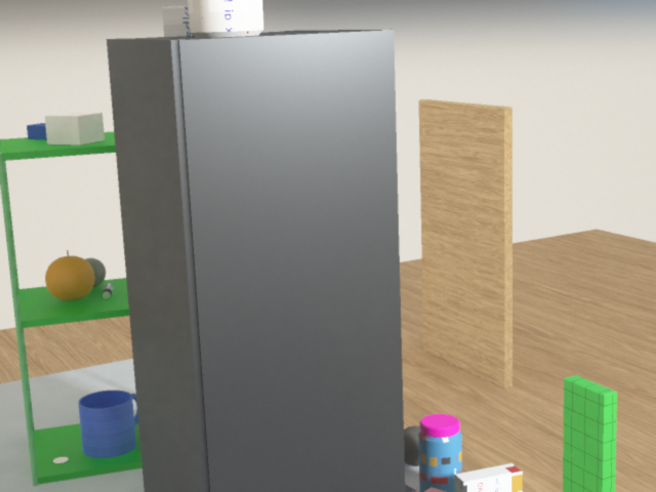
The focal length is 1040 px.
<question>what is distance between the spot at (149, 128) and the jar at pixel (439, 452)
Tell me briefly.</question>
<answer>About 63 cm, straight-line.</answer>
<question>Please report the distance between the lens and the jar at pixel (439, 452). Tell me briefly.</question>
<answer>About 147 cm from the camera.</answer>
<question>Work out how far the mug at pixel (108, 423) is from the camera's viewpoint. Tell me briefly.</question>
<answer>Estimated at 165 cm.</answer>
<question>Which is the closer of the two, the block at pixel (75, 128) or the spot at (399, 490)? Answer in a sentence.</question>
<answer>The spot at (399, 490) is the nearer one.</answer>
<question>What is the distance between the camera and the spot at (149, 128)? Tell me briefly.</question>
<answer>118 cm.</answer>
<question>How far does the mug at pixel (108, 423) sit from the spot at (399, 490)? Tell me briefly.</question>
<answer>About 57 cm, straight-line.</answer>
